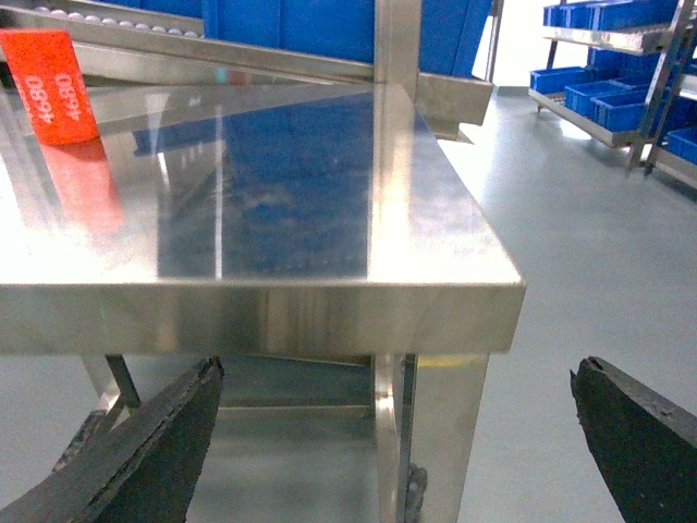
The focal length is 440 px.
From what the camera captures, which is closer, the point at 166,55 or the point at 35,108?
the point at 35,108

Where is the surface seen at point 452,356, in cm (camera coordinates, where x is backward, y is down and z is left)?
(-22.8, 4.5, -5.0)

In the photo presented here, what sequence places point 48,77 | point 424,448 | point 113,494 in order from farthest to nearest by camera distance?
point 48,77 > point 424,448 > point 113,494

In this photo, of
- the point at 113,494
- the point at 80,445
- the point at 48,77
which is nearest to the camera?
the point at 113,494

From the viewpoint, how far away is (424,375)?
233mm

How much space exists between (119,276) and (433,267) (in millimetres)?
149

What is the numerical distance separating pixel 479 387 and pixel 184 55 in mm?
662

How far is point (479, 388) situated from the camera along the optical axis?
0.239 m

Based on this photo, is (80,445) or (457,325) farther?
(80,445)

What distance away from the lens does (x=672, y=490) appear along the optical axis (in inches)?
2.84

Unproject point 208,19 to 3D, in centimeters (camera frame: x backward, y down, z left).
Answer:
(-69.8, -40.9, 23.8)

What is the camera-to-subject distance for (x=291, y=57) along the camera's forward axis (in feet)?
2.225

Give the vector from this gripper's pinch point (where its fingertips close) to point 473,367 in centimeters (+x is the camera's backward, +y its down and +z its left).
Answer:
(-12.8, 2.8, -5.3)

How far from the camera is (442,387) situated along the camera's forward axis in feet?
0.776

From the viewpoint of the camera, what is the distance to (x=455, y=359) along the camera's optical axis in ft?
0.742

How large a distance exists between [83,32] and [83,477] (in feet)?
2.608

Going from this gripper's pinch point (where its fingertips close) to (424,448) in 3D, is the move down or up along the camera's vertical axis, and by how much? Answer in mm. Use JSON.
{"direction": "down", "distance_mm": 83}

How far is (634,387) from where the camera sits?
8.4 cm

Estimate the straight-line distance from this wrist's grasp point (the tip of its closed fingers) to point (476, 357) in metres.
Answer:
0.140

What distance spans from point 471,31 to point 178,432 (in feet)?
2.553

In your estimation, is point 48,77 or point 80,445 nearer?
point 48,77

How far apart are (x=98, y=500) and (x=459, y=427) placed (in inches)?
8.59

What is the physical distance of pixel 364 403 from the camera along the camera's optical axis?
1.066 m

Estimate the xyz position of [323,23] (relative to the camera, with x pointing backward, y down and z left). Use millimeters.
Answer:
(-701, -403, 52)

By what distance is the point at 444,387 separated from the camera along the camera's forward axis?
0.237 m

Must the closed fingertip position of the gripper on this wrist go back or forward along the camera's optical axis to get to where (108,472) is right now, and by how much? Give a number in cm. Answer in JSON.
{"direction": "back", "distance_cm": 3.5}

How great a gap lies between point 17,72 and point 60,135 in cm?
5.3
